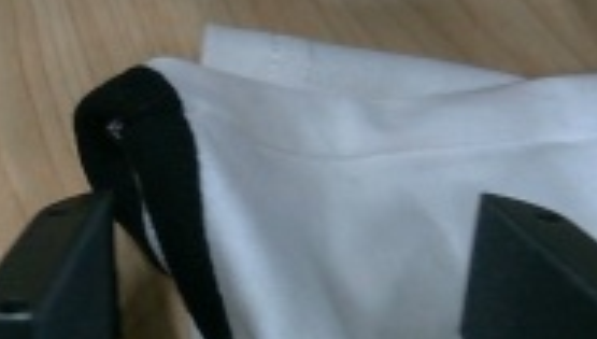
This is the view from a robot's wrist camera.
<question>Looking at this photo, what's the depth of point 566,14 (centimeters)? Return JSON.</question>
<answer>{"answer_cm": 16.3}</answer>
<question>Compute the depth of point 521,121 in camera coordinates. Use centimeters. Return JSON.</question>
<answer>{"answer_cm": 11.1}</answer>
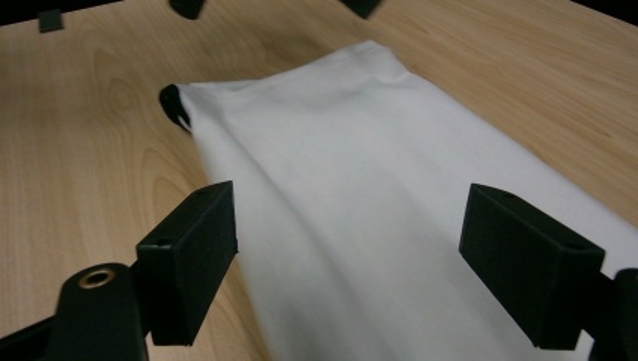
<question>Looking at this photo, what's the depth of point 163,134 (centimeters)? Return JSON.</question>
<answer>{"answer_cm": 22.9}</answer>
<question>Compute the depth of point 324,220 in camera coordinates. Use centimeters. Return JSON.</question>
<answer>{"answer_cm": 17.8}</answer>
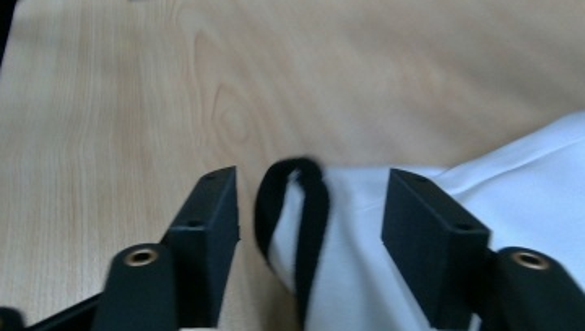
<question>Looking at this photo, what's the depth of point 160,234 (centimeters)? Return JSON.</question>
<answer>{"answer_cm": 14.3}</answer>
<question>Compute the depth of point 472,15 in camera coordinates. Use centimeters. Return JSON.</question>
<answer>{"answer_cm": 25.5}</answer>
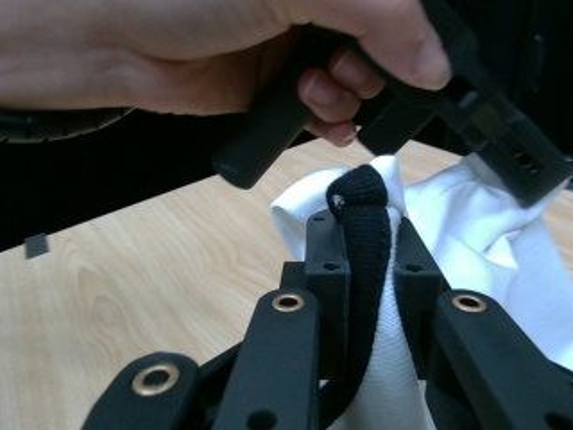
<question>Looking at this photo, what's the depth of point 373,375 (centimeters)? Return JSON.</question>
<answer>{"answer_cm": 7.9}</answer>
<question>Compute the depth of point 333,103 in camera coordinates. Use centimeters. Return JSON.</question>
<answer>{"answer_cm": 15.4}</answer>
